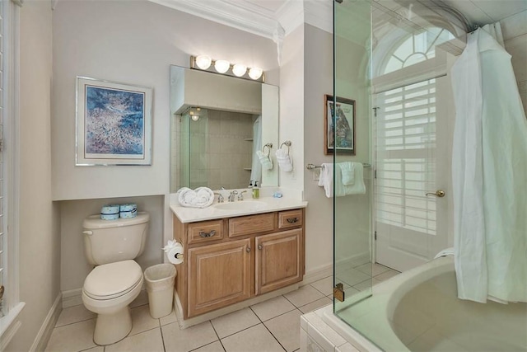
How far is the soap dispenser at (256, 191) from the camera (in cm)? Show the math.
Endpoints: (255, 181), (255, 199)
Real size ≈ 18.6 cm
Size in the image = 199 - 181 = 18 px
Focal length ≈ 230 px
Distance from the camera = focal length · real size / size in the image = 230 · 18.6 / 18 = 237.7 cm
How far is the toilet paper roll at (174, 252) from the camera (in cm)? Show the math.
Endpoints: (173, 240), (173, 264)
Real size ≈ 17.0 cm
Size in the image = 264 - 240 = 24 px
Distance from the camera = focal length · real size / size in the image = 230 · 17.0 / 24 = 162.9 cm
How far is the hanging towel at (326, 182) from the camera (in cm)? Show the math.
Endpoints: (327, 163), (327, 197)
Real size ≈ 34.0 cm
Size in the image = 197 - 163 = 34 px
Distance from the camera = focal length · real size / size in the image = 230 · 34.0 / 34 = 230.0 cm
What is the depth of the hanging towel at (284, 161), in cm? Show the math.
Endpoints: (280, 148), (288, 172)
Real size ≈ 26.3 cm
Size in the image = √((288 - 280)² + (172 - 148)²) = 25 px
Distance from the camera = focal length · real size / size in the image = 230 · 26.3 / 25 = 242.0 cm
